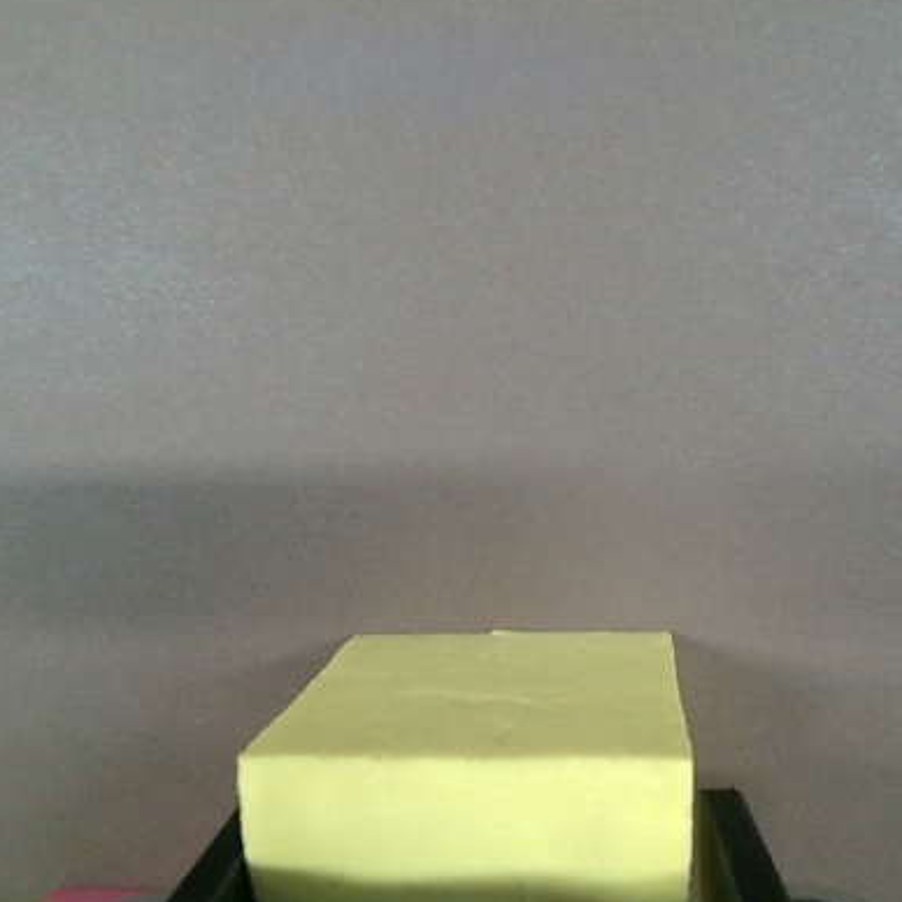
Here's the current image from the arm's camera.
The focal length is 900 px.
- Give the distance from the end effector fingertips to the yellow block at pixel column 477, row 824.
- roughly 5 centimeters
